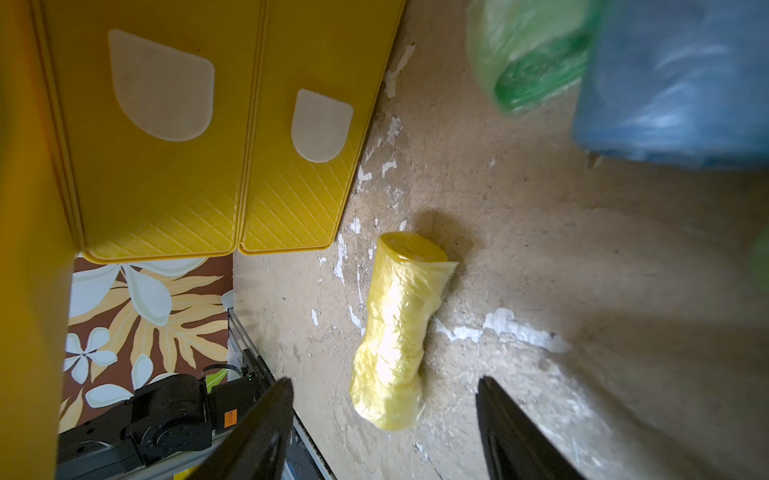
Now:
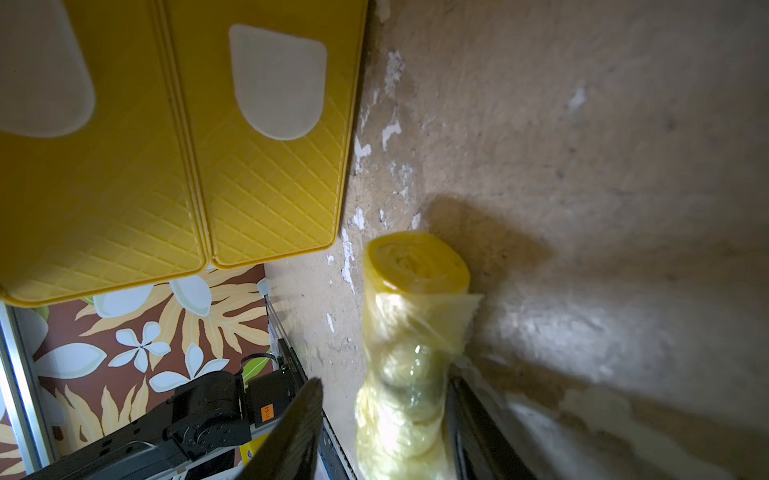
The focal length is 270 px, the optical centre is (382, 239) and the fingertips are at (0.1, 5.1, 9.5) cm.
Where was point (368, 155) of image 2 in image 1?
[369, 179]
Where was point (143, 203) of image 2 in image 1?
[207, 193]
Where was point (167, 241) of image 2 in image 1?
[213, 225]
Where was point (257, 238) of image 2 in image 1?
[276, 232]
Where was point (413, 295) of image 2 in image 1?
[419, 263]
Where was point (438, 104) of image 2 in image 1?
[423, 154]
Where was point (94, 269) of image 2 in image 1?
[155, 240]
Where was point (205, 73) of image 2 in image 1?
[275, 114]
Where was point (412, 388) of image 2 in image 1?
[407, 330]
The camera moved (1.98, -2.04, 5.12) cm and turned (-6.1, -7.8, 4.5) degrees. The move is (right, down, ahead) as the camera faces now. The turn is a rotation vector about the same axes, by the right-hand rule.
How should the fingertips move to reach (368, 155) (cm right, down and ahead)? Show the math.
Match in image 1: (369, 179)
Lens distortion: small
With the camera's turn undone = (369, 179) rotated by (6.1, 7.8, -4.5) degrees = (400, 148)
Disparity in x = 400 - 368 = 32 px
Pixels from centre = 400 - 382 = 18 px
Depth = (focal length · move right - pixels from centre · move ahead) / disparity = (270 · 1.98 - 18 · 5.12) / 32 = (534.6 - 92.16) / 32 = 442.44 / 32 = 13.8 cm
Right of the camera ≈ -0.7 cm
Down from the camera ≈ -4.0 cm
From the fingertips = (right, down, depth) - fingertips = (-0.7, -4.0, 13.8) - (0.1, 5.1, 9.5) = (-0.8, -9.1, 4.3) cm
Between the fingers? no
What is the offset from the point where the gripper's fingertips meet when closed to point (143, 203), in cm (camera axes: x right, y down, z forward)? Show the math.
Match in image 1: (207, 193)
Lens distortion: small
With the camera's turn undone = (207, 193) rotated by (6.1, 7.8, -4.5) degrees = (248, 179)
Disparity in x = 248 - 143 = 105 px
Pixels from centre = 248 - 382 = -134 px
Depth = (focal length · move right - pixels from centre · move ahead) / disparity = (270 · 1.98 - (-134) · 5.12) / 105 = (534.6 - (-686.08)) / 105 = 1220.68 / 105 = 11.6 cm
Right of the camera ≈ -10.3 cm
Down from the camera ≈ -1.4 cm
From the fingertips = (right, down, depth) - fingertips = (-10.3, -1.4, 11.6) - (0.1, 5.1, 9.5) = (-10.4, -6.5, 2.1) cm
Between the fingers? no
